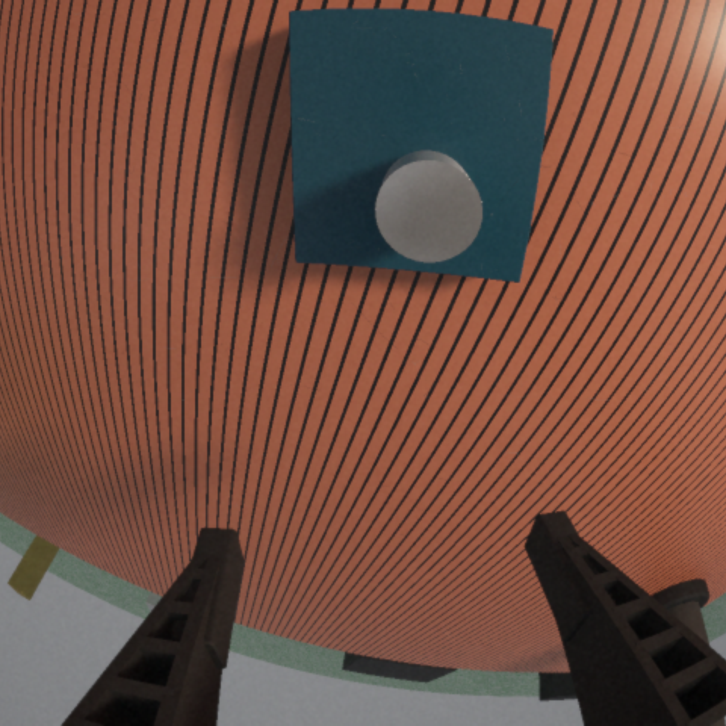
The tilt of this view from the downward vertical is 36 degrees.
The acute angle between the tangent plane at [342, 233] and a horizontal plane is 0 degrees.
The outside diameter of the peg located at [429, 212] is 0.03 m.
